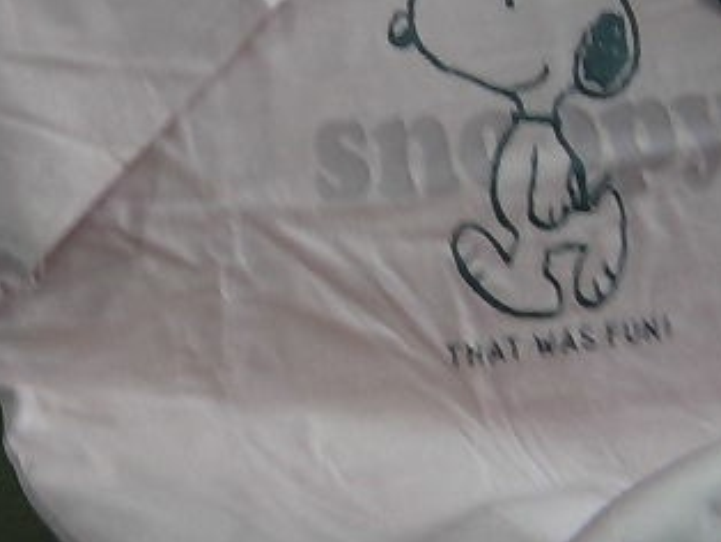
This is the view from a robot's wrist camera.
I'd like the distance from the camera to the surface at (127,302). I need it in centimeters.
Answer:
It's 43.6 centimeters away.
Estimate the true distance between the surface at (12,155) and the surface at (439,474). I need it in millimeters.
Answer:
My estimate is 219 millimeters.
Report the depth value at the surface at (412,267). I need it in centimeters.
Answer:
Estimated at 47.3 centimeters.
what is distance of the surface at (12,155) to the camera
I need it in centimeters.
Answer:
Roughly 42.5 centimeters.
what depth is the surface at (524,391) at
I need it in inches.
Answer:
19.2 inches from the camera.
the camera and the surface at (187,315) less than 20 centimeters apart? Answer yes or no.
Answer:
no
